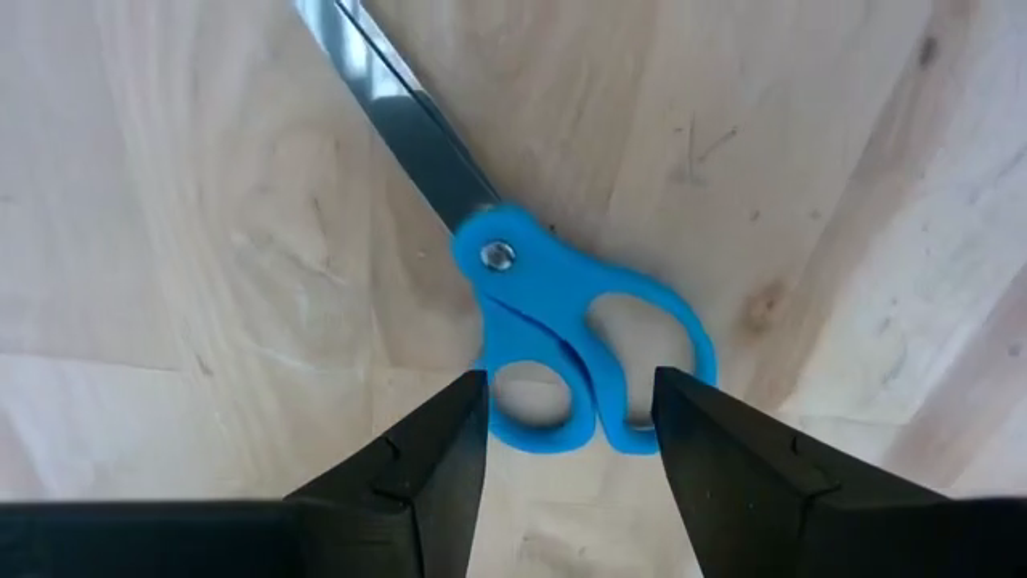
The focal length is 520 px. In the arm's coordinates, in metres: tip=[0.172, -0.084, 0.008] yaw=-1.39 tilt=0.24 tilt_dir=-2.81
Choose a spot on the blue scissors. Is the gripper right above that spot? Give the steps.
Blue scissors: pixel (552, 328)
Where the gripper would land: (562, 364)
Gap right in the picture ≈ -0.002 m
Gap up in the picture ≈ 0.009 m
Picture right, in the arm's axes = (cos(yaw), sin(yaw)) = (cos(-1.39), sin(-1.39)) = (0.180, -0.984)
Picture up, in the arm's axes = (-sin(yaw), cos(yaw)) = (0.984, 0.180)
Move = gap right × picture right + gap up × picture up = -0.002 × (0.180, -0.984) + 0.009 × (0.984, 0.180) = (0.008, 0.004) m
Target = tip + move = (0.172, -0.084) + (0.008, 0.004) = (0.180, -0.080) m
Distance to move = √(0.008² + 0.004²) = 0.009 m
Lined up (within 0.02 m)? 0.009 < 0.02, so yes
